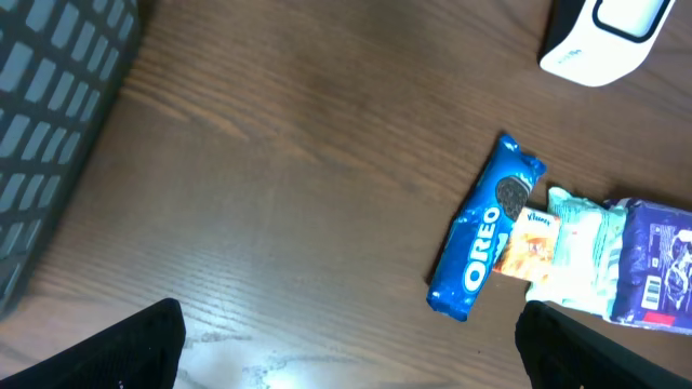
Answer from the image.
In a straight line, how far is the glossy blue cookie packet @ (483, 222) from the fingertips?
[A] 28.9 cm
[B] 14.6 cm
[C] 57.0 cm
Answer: A
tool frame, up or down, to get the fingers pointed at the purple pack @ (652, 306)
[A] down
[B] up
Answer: A
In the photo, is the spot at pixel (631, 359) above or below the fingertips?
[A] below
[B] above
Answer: A
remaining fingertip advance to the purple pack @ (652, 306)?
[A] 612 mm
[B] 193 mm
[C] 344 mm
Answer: B
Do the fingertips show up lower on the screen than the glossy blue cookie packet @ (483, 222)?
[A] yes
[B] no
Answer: A
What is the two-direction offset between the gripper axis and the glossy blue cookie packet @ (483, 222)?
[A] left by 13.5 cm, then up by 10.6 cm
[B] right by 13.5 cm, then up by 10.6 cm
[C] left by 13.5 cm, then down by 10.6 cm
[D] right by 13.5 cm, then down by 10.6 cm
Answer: D
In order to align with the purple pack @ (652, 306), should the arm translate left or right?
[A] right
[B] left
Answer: A
